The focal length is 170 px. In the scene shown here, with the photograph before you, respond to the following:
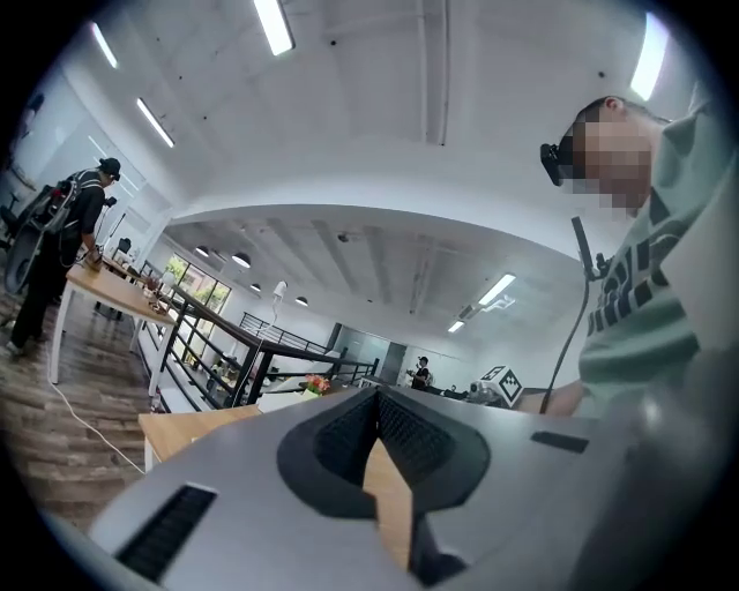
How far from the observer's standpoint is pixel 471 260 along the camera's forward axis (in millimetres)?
3065

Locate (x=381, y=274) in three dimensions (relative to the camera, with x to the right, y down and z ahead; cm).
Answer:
(27.0, -69.6, 495.2)

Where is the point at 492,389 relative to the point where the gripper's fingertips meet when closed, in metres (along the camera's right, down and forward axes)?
(0.230, 0.128, 0.173)

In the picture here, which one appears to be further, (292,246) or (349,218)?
(292,246)

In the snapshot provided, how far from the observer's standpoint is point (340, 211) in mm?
1356

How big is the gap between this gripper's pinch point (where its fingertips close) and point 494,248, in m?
1.46

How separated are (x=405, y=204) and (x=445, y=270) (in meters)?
2.83

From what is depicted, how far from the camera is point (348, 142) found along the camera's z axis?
1829 millimetres

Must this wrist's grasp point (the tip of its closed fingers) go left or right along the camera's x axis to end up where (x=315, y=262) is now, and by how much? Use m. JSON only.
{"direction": "left", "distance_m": 1.920}

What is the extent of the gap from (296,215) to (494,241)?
1758 millimetres

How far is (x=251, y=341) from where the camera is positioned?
997 millimetres

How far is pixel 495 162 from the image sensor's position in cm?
129.6

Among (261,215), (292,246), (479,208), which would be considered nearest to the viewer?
(479,208)

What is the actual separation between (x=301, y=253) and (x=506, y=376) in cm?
592.9

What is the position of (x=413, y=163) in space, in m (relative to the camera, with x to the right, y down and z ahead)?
(0.407, -1.320, 1.429)

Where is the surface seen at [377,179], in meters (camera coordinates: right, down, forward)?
(0.043, -1.071, 1.391)

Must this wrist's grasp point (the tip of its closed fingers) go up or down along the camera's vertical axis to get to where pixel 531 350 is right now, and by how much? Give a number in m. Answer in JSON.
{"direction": "down", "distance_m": 1.093}

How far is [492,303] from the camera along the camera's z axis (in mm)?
3004

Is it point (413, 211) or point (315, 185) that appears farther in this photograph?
point (315, 185)

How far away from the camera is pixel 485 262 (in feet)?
9.67

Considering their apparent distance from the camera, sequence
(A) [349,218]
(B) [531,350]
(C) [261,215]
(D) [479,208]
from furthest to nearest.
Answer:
(B) [531,350] > (C) [261,215] > (A) [349,218] > (D) [479,208]

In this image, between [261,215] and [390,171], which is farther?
[261,215]

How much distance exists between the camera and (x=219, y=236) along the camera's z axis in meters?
5.09

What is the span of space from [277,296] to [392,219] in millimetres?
1021

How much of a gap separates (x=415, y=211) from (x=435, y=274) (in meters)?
2.99

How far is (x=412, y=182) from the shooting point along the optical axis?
1.30 m

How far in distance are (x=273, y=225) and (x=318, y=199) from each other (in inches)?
151.34
